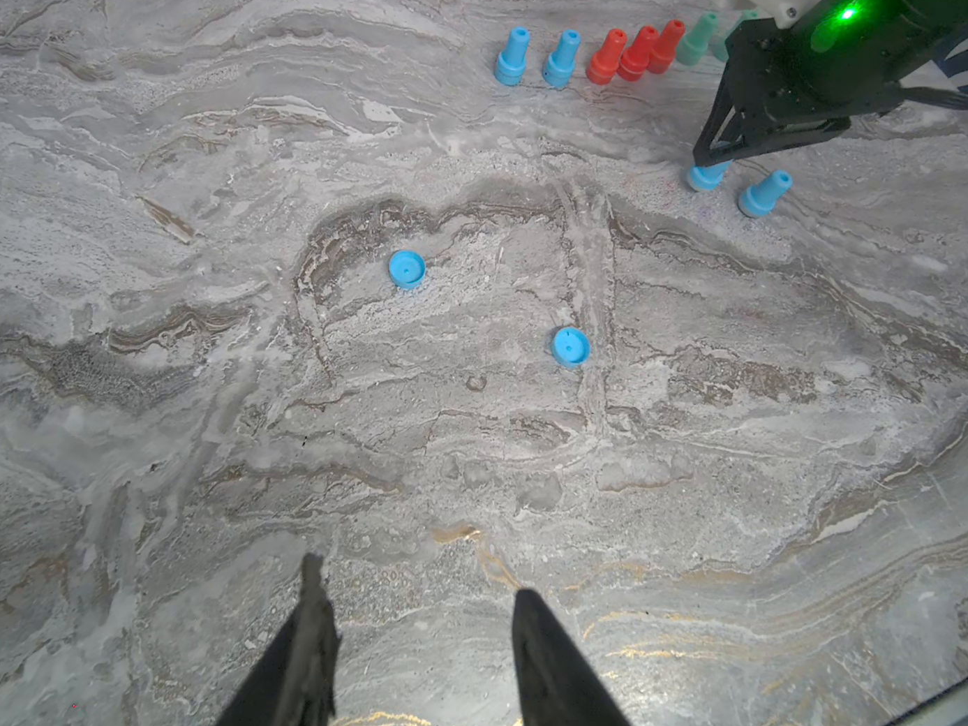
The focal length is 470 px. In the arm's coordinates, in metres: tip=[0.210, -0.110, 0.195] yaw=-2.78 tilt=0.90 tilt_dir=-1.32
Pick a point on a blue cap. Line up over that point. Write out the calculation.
Blue cap: at (570, 345)
Going straight down, the gripper lands at: (377, 592)
Offset right in the image ≈ 0.132 m
Offset up in the image ≈ 0.148 m
Image right, in the arm's axes = (cos(yaw), sin(yaw)) = (cos(-2.78), sin(-2.78)) = (-0.935, -0.354)
Image up, in the arm's axes = (-sin(yaw), cos(yaw)) = (0.354, -0.935)
Move = offset right · image right + offset up · image up = 0.132 · (-0.935, -0.354) + 0.148 · (0.354, -0.935) = (-0.071, -0.185) m
Goal = tip + move = (0.210, -0.110) + (-0.071, -0.185) = (0.139, -0.295) m
Distance to move = √((-0.071)² + (-0.185)²) = 0.198 m
Lined up before the move (within 0.02 m)? 0.198 ≥ 0.02, so no
